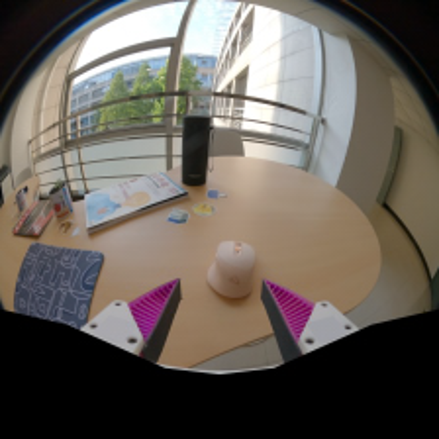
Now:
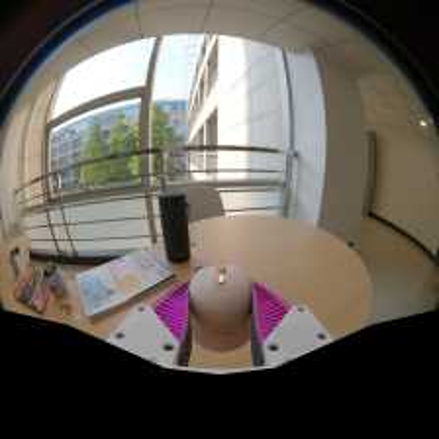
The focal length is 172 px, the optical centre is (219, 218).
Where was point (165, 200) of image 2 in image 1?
[190, 120]
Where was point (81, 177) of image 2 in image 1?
[101, 117]
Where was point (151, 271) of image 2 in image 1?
[164, 189]
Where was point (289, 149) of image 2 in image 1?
[316, 114]
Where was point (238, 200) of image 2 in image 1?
[259, 151]
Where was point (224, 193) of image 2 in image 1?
[247, 142]
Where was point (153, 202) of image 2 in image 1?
[174, 142]
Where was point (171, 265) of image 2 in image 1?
[185, 186]
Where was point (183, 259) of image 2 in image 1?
[198, 182]
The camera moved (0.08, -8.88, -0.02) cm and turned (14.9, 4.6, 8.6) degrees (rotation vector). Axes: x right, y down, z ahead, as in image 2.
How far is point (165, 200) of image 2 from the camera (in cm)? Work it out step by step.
In image 1: (190, 120)
Lens distortion: too large to triangulate
Estimated depth ≈ 45.3 cm
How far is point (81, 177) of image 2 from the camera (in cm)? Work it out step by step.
In image 1: (101, 117)
Lens distortion: too large to triangulate
Estimated depth ≈ 134.1 cm
